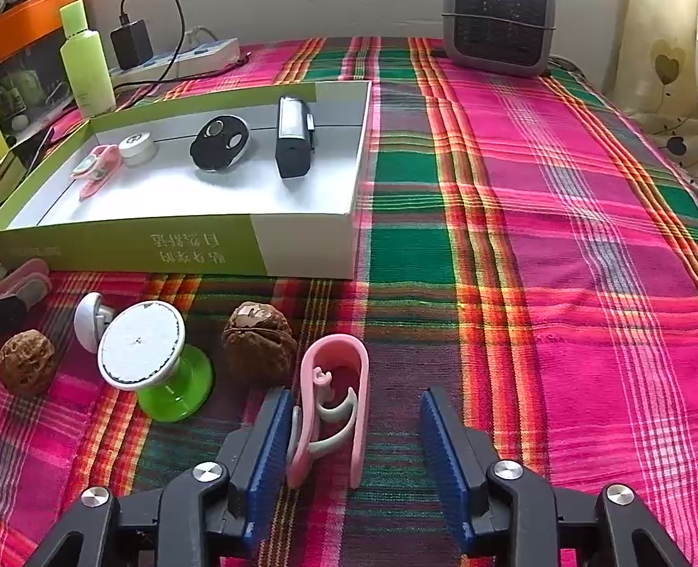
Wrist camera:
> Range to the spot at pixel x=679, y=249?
16.8 centimeters from the camera.
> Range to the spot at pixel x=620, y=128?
27.6 centimeters from the camera.
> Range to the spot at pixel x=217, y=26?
52.4 centimeters from the camera.
